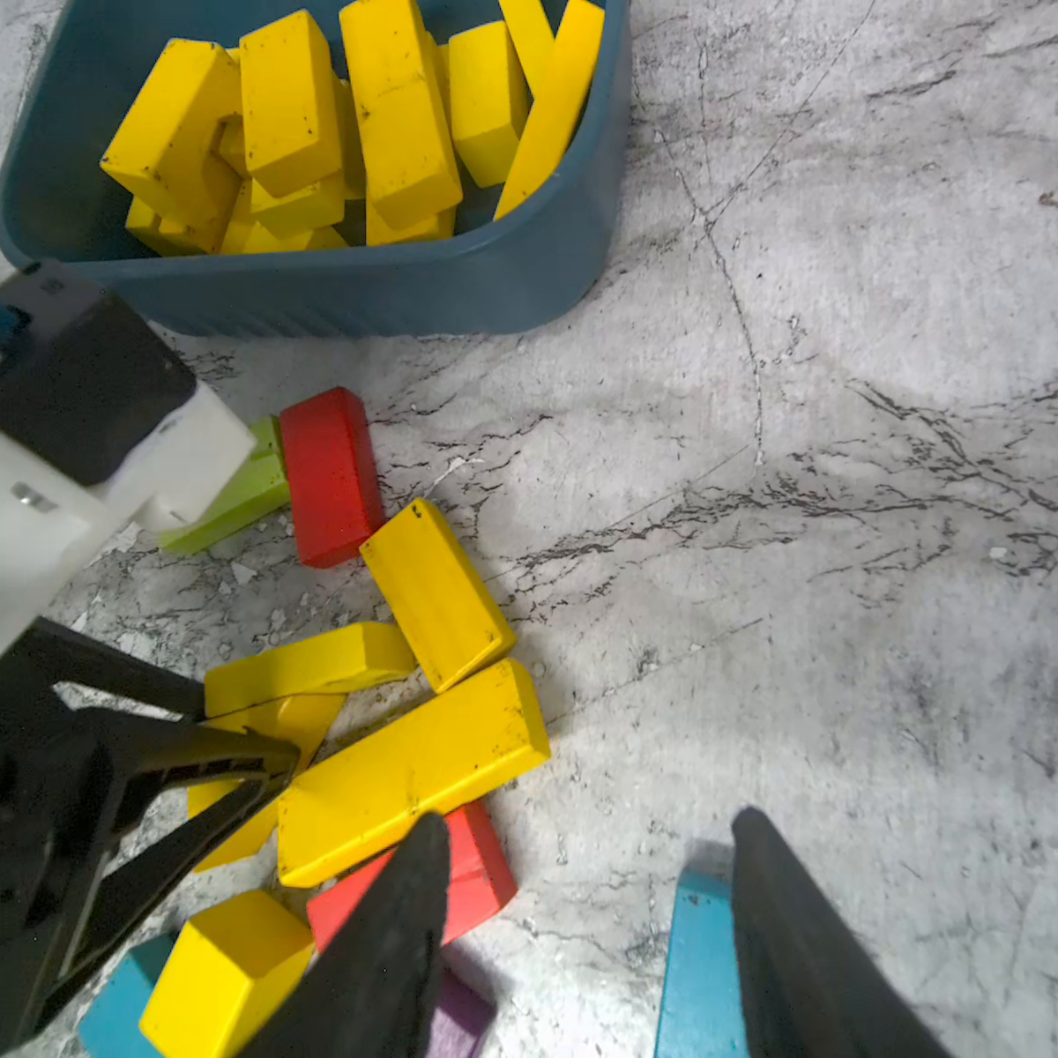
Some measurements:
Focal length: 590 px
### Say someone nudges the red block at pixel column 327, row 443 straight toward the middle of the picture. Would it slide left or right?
Right

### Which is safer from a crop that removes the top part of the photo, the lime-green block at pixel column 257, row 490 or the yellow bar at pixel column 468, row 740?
The yellow bar

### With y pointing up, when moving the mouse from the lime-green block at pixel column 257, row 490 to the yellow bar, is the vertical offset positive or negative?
Negative

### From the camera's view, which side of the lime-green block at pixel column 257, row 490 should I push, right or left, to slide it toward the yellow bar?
Left

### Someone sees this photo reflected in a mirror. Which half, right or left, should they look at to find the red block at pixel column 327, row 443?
Right

